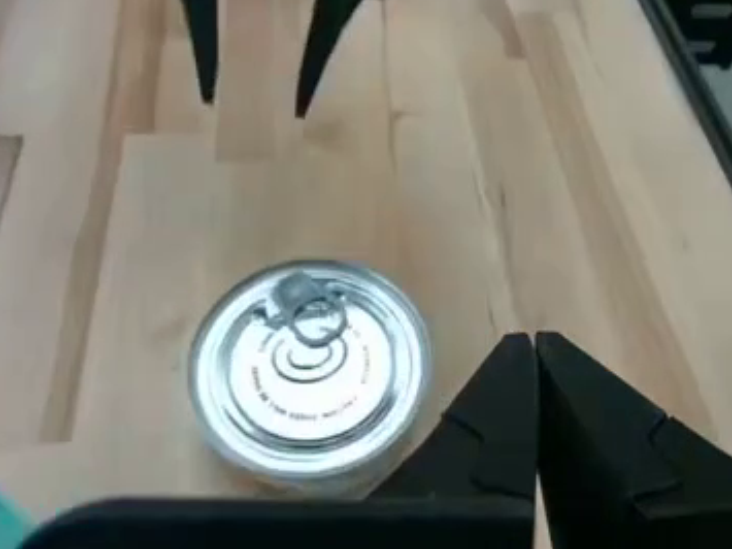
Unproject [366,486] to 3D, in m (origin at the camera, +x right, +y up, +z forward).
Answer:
(0.001, -0.078, 0.253)

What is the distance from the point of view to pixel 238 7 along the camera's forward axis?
40.8cm

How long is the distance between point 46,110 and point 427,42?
208 millimetres

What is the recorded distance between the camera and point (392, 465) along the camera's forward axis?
0.261 metres

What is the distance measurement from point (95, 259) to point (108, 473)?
0.313ft

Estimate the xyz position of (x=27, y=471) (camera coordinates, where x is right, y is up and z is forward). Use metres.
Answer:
(-0.117, -0.069, 0.260)

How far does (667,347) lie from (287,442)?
172 mm

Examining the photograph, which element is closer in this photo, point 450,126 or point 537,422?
point 537,422

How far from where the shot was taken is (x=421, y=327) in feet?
0.833

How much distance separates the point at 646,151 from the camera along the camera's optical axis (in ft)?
1.166

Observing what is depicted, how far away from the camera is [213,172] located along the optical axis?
33.8cm

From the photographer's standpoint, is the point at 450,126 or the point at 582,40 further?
the point at 582,40

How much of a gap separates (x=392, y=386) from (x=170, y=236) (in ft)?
0.443

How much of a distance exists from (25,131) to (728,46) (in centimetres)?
64.1

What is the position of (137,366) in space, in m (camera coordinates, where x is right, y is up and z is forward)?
(-0.088, -0.036, 0.282)

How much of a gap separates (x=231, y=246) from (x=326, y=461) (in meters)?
0.123

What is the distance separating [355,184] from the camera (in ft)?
1.101

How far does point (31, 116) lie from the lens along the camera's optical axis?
0.353 meters

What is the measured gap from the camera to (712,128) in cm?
36.8

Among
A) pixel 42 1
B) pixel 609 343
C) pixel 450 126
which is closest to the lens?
pixel 609 343

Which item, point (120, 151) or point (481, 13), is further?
point (481, 13)

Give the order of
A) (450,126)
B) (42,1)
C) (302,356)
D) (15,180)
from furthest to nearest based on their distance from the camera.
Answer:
1. (42,1)
2. (450,126)
3. (15,180)
4. (302,356)

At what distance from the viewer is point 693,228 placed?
32.6 centimetres
